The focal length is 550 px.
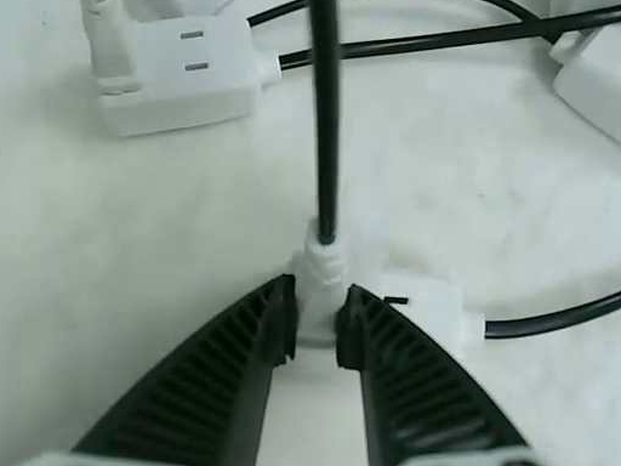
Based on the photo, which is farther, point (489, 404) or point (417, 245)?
point (417, 245)

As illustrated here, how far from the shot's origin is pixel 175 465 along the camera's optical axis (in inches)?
3.27

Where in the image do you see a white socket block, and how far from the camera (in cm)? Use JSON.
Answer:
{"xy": [434, 311], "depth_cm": 15.1}

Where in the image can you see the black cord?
(323,89)

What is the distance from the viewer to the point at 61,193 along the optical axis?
17.5 centimetres

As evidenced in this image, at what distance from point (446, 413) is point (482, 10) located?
5.84 inches

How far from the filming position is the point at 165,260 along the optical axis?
16.9 centimetres

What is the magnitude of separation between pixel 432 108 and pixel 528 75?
0.035 m

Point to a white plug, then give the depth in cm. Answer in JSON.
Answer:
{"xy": [318, 260], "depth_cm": 12.7}

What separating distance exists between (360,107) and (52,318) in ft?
0.373

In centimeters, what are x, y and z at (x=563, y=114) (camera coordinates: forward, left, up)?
(17.8, -8.4, 3.9)

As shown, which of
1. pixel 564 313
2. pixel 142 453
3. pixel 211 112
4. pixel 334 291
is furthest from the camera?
pixel 211 112

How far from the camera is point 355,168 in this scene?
0.173 metres

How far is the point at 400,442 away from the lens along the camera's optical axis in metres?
0.086

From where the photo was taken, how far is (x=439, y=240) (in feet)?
0.547

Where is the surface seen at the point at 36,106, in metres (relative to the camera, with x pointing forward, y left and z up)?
(0.183, 0.088, 0.041)

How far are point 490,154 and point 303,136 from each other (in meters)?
0.061

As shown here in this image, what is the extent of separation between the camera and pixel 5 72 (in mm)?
186

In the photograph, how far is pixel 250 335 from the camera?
0.116 m

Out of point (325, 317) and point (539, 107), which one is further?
point (539, 107)
